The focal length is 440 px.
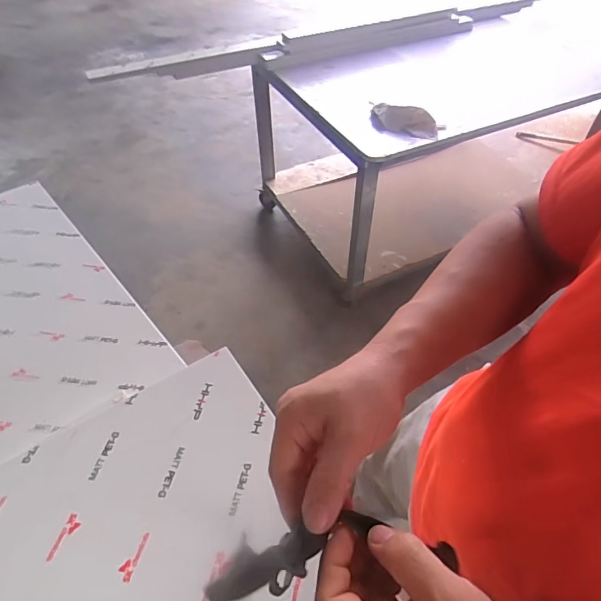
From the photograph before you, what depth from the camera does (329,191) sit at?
2.219m

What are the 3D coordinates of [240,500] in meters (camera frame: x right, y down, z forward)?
(-0.065, 0.217, 0.478)

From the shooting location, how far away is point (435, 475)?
476 millimetres

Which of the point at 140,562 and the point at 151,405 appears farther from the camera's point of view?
the point at 151,405

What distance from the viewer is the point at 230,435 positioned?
52.8 centimetres

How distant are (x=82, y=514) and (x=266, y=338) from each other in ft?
4.562

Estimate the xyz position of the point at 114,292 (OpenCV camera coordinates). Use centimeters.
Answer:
(-34.8, -1.5, 84.6)

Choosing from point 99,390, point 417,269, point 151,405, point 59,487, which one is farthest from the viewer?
point 417,269

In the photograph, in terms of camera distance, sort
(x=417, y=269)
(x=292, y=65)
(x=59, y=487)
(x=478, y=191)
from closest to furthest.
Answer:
(x=59, y=487), (x=292, y=65), (x=417, y=269), (x=478, y=191)

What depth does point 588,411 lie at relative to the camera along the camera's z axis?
0.855 ft

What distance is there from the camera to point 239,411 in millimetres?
547

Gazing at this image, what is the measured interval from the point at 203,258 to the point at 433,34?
1448mm

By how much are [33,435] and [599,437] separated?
2.356 ft

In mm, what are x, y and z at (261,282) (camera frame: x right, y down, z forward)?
(-174, -82, 2010)

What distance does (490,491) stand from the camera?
1.166 ft

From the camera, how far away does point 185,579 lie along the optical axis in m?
0.434

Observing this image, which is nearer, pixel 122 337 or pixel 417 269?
pixel 122 337

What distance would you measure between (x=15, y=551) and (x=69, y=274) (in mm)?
548

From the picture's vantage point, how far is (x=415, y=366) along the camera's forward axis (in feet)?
1.068

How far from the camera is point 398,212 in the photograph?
203.9cm

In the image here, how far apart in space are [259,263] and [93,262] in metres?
1.277

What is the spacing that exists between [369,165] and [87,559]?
1137 millimetres

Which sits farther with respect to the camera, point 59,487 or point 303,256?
point 303,256
